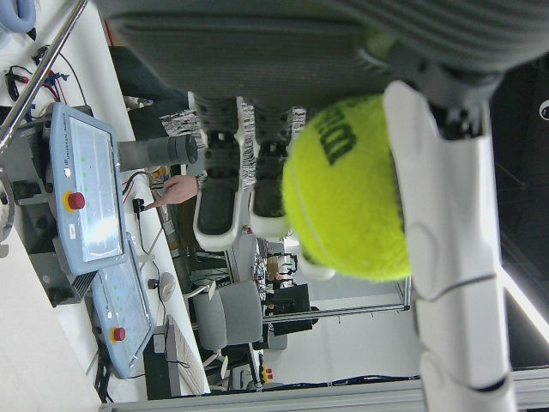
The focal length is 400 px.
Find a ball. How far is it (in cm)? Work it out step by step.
Location: (344, 188)
Opposite edges: (326, 108), (353, 276)
Size in pixels = sqrt((353 - 326)^2 + (276 - 108)^2) = 170 px
Physical size ≈ 4.6 cm
Distance = focal length * physical size / size in pixels = 400 * 4.6 / 170 = 10.8 cm
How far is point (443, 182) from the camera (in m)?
0.073
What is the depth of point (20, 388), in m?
0.535
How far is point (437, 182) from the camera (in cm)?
7.3
